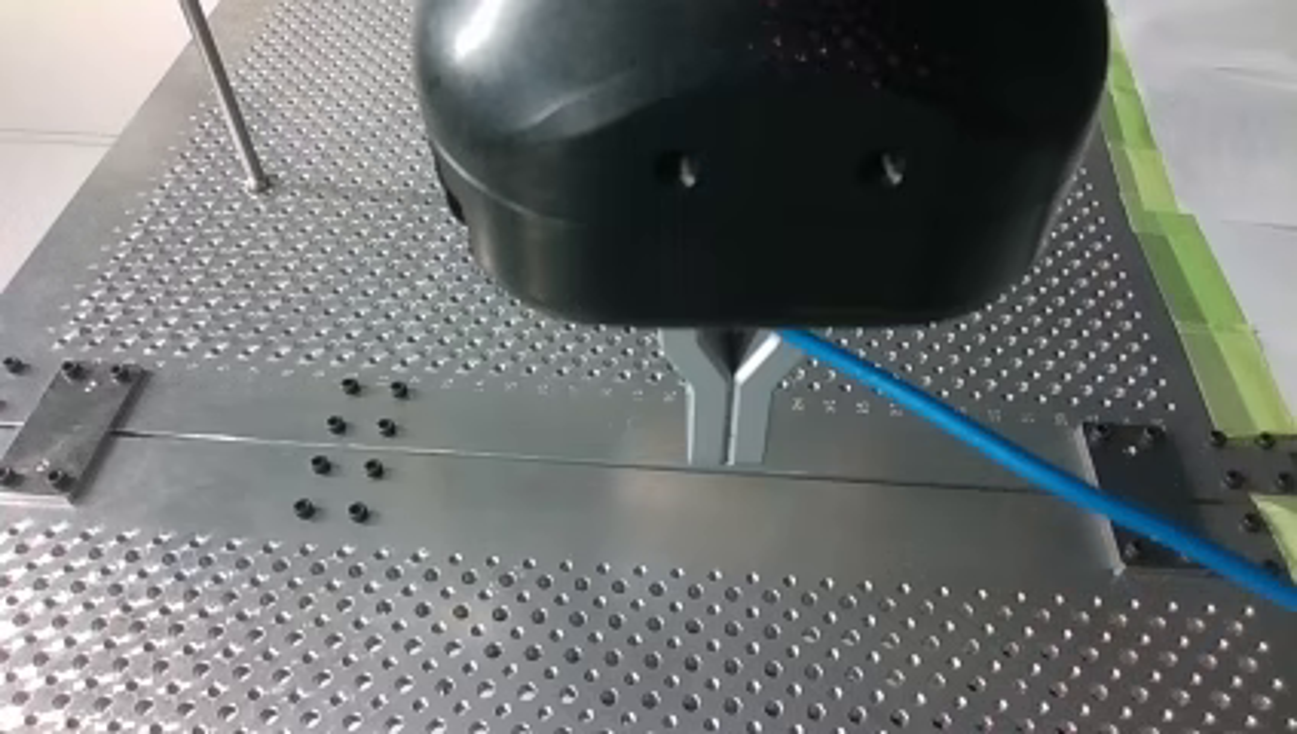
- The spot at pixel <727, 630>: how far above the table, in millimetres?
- 0 mm.
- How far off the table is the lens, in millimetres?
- 440 mm.
